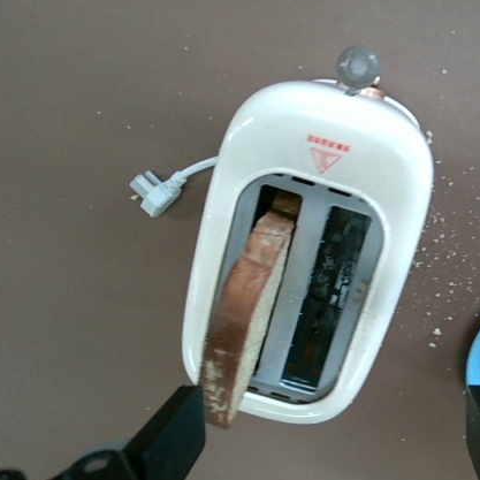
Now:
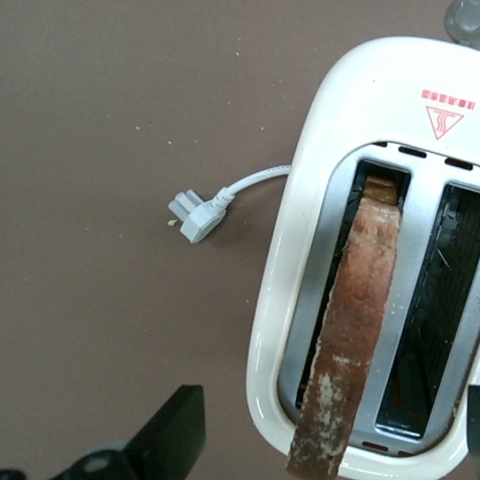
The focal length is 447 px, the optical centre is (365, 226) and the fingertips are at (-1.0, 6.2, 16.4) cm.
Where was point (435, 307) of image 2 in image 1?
[330, 294]
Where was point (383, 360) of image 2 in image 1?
[284, 335]
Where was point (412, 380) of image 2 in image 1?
[311, 347]
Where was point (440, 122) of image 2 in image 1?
[322, 160]
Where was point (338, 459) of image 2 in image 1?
[226, 412]
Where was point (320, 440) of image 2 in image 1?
[210, 401]
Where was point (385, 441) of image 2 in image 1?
[287, 392]
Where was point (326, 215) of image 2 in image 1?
[236, 227]
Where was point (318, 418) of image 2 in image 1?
[207, 387]
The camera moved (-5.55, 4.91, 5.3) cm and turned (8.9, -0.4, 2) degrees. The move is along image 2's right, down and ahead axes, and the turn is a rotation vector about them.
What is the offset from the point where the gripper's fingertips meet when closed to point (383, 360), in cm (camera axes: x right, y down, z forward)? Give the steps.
Match in image 1: (284, 335)
Lens distortion: small
Without the rotation = (284, 335) rotated by (-8.9, 0.4, -2) degrees = (288, 415)
Shift in x = 288 - 383 = -95 px
Pixels from centre = 288 - 365 = -77 px
Depth = (focal length * move right - pixels from centre * move ahead) / shift = (447 * (-5.55) - (-77) * 5.3) / (-95) = (-2480.85 - (-408.1)) / (-95) = -2072.75 / (-95) = 21.8 cm
Right of the camera = (x - centre x) * depth / focal length = (383 - 365) * 21.8 / 447 = 0.9 cm
Down from the camera = (y - centre y) * depth / focal length = (360 - 226) * 21.8 / 447 = 6.5 cm
From the fingertips = (right, down, depth) - fingertips = (0.9, 6.5, 21.8) - (-1.0, 6.2, 16.4) = (1.9, 0.3, 5.4) cm
Between the fingers? no
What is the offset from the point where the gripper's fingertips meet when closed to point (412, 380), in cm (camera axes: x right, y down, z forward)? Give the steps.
Match in image 1: (311, 347)
Lens distortion: small
Without the rotation = (311, 347) rotated by (-8.9, 0.4, -2) degrees = (317, 427)
Shift in x = 317 - 412 = -95 px
Pixels from centre = 317 - 365 = -48 px
Depth = (focal length * move right - pixels from centre * move ahead) / shift = (447 * (-5.55) - (-48) * 5.3) / (-95) = (-2480.85 - (-254.4)) / (-95) = -2226.45 / (-95) = 23.4 cm
Right of the camera = (x - centre x) * depth / focal length = (412 - 365) * 23.4 / 447 = 2.5 cm
Down from the camera = (y - centre y) * depth / focal length = (380 - 226) * 23.4 / 447 = 8.1 cm
From the fingertips = (right, down, depth) - fingertips = (2.5, 8.1, 23.4) - (-1.0, 6.2, 16.4) = (3.5, 1.9, 7.0) cm
Between the fingers? no
